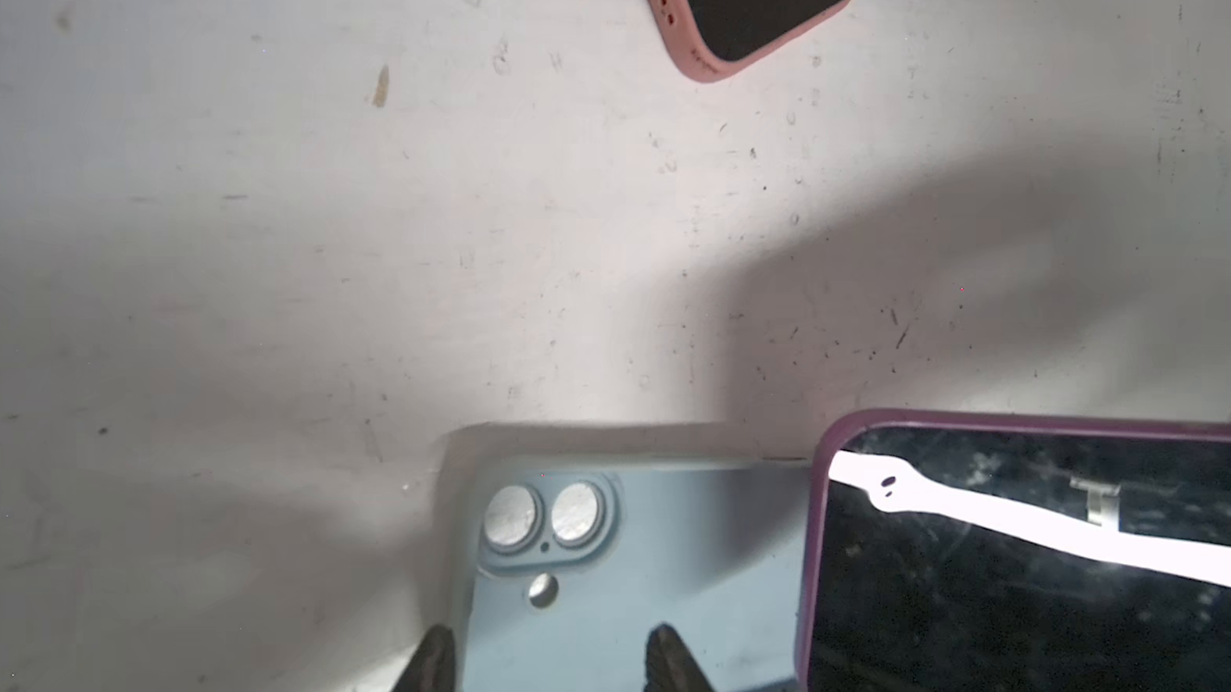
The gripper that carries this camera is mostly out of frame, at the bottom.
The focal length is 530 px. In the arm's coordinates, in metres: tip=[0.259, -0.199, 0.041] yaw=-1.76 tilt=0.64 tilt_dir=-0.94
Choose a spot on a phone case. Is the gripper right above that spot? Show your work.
Phone case: pixel (688, 559)
Spot straight below the gripper: (478, 582)
Offset right in the image ≈ 0.063 m
Offset up in the image ≈ -0.006 m (measured parallel to the ground, though from here the point appears above the landing spot)
Image right, in the arm's axes = (cos(yaw), sin(yaw)) = (cos(-1.76), sin(-1.76)) = (-0.188, -0.982)
Image up, in the arm's axes = (-sin(yaw), cos(yaw)) = (0.982, -0.188)
Move = offset right × image right + offset up × image up = 0.063 × (-0.188, -0.982) + (-0.006) × (0.982, -0.188) = (-0.018, -0.061) m
Target = tip + move = (0.259, -0.199) + (-0.018, -0.061) = (0.241, -0.260) m
Distance to move = √((-0.018)² + (-0.061)²) = 0.064 m
Lined up (within 0.02 m)? 0.064 ≥ 0.02, so no
